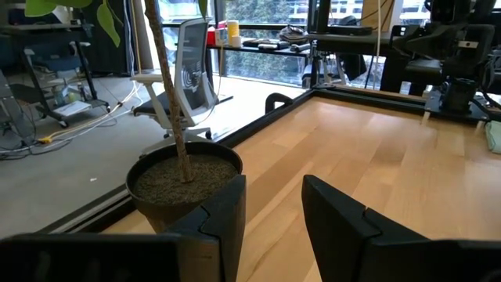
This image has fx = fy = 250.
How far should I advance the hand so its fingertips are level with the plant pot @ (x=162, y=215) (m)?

The plant pot: 0.105 metres.

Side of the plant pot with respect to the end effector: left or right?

Left, that's it.

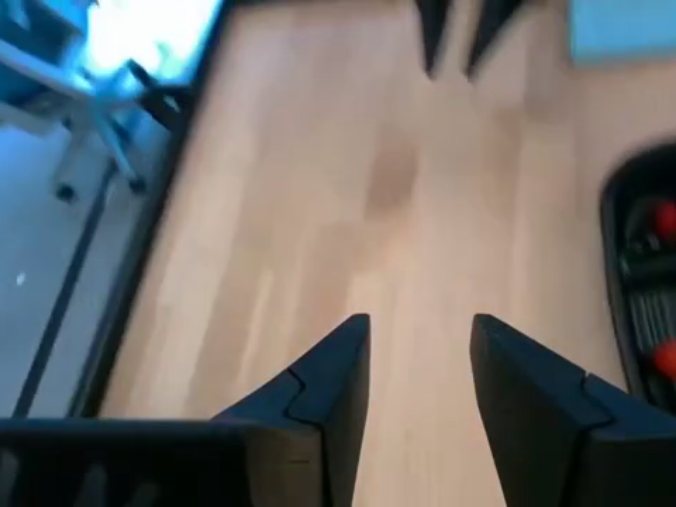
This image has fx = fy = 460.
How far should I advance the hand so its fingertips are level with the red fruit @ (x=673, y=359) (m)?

The red fruit @ (x=673, y=359): 0.180 metres.

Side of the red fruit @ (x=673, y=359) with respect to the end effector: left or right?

Right, that's it.

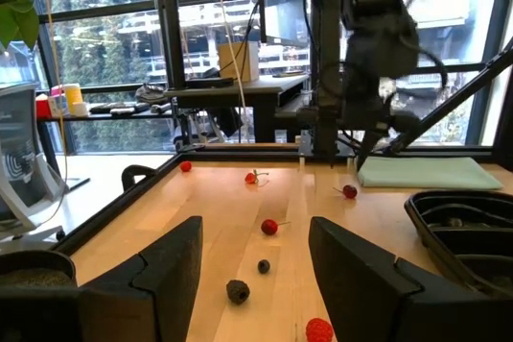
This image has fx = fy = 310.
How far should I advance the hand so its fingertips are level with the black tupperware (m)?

The black tupperware: 0.232 metres.

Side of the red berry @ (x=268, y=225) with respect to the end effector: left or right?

Right, that's it.

